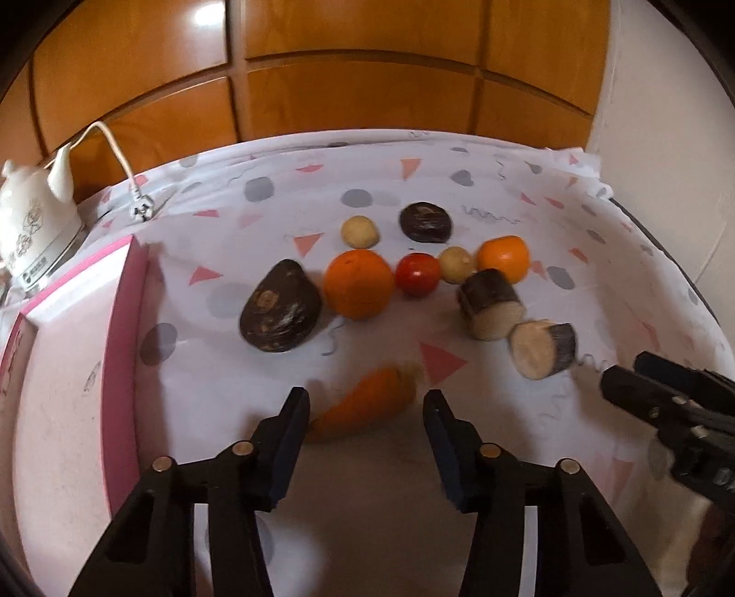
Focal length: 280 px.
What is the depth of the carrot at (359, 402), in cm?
11.6
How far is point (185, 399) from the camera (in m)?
0.12
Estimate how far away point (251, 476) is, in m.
0.07
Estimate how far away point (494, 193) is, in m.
0.29
